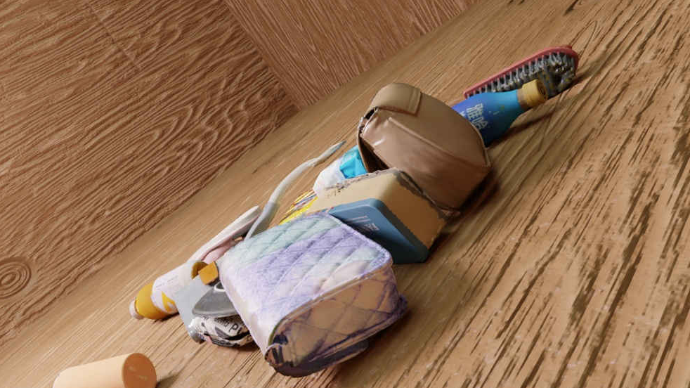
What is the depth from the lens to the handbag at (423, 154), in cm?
73.1
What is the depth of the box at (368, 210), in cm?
68.4
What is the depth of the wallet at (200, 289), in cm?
89.7
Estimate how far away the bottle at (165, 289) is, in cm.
110.5
